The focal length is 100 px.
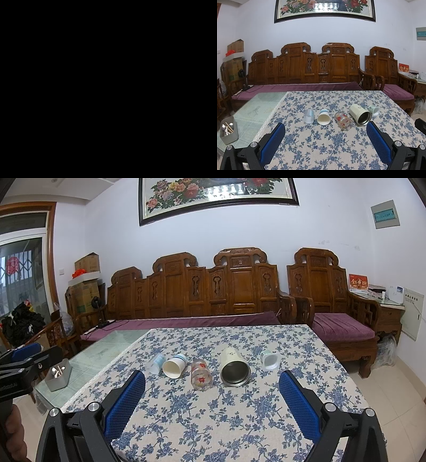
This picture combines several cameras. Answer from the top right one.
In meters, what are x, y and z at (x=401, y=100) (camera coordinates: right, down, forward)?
(1.046, 0.181, 0.995)

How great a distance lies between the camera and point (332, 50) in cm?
157.5

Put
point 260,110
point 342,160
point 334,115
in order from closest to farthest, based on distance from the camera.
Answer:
1. point 342,160
2. point 334,115
3. point 260,110

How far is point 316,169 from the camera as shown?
270 millimetres

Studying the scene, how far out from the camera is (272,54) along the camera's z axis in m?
1.655

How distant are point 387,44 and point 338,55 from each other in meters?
0.988

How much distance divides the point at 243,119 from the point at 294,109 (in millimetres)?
410

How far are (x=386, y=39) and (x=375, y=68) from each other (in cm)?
64.3

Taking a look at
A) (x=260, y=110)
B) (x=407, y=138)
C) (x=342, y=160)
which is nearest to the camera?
(x=342, y=160)

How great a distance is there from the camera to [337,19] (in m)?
1.437

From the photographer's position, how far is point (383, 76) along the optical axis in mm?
1553

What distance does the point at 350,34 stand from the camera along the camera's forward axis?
1.499 meters

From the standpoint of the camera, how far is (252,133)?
16.79 inches

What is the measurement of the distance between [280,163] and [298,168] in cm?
7.9

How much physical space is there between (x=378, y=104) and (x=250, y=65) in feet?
7.293

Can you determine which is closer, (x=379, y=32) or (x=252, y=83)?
(x=379, y=32)

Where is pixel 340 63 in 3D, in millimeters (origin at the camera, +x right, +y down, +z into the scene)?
(307, -352, 1587)

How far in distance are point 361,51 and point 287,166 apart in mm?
1774

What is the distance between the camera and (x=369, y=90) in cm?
115.6

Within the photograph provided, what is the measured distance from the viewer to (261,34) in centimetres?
155.2

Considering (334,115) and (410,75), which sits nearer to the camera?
(334,115)

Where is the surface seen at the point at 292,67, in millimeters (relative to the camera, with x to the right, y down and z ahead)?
(-490, -296, 1632)

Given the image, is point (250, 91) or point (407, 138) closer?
point (407, 138)
